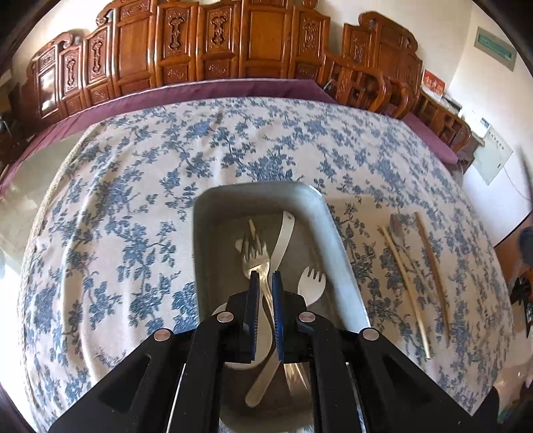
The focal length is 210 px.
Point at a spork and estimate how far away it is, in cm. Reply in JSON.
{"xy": [311, 283], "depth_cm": 18.8}
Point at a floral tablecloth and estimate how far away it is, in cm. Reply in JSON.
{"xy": [133, 200], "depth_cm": 23.3}
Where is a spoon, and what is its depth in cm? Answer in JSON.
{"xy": [397, 228], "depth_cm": 25.8}
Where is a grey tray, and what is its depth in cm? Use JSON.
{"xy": [334, 234], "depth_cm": 17.7}
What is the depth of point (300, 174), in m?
0.290
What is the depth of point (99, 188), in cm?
23.5
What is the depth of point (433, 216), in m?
0.288
